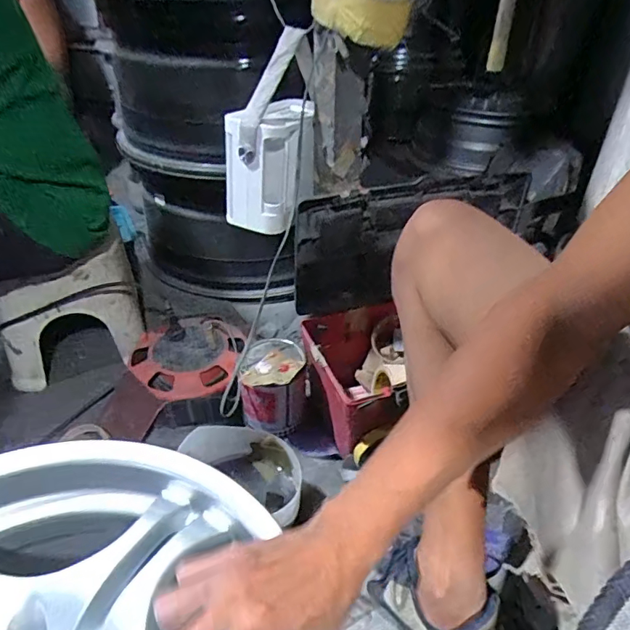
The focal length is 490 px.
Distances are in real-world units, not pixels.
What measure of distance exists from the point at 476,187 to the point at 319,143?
28.2 cm

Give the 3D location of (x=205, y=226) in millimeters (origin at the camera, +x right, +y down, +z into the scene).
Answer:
(-226, -182, 1015)

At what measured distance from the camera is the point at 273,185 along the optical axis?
684 mm

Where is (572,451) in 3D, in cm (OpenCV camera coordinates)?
(20.0, 10.6, 38.2)

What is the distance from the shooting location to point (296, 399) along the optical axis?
0.770 m

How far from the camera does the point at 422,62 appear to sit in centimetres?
144.9

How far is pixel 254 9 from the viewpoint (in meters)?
0.721

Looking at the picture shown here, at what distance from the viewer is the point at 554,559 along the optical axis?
386 mm

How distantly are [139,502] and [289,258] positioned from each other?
25.15 inches

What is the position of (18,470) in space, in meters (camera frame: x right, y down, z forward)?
(-0.285, 0.149, 0.471)

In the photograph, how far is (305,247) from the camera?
74.1cm

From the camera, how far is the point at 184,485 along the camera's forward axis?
1.545 feet

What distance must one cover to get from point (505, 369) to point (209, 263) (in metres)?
0.809

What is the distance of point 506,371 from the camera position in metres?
0.347

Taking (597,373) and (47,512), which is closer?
(597,373)

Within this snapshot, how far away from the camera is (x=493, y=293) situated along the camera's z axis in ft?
1.527

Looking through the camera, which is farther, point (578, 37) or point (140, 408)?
point (578, 37)

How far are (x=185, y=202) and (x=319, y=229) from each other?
37.1 cm

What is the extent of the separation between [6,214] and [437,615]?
691 millimetres

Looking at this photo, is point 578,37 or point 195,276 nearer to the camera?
point 195,276

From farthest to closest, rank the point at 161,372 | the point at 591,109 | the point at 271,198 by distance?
1. the point at 591,109
2. the point at 161,372
3. the point at 271,198

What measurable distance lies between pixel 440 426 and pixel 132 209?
3.758 ft

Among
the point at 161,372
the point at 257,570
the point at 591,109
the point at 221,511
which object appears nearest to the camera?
the point at 257,570
